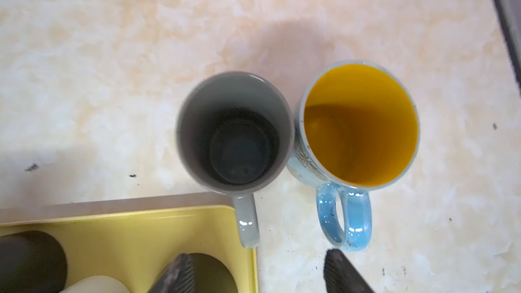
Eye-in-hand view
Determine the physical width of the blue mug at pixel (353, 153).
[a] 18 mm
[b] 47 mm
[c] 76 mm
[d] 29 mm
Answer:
[c]
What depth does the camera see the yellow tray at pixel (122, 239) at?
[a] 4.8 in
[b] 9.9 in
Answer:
[b]
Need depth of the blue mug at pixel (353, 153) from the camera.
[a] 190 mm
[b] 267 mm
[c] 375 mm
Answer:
[b]
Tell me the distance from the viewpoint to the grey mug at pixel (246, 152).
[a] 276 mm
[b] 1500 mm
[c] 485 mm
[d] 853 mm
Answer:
[a]
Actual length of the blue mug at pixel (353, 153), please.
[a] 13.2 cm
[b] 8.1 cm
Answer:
[a]
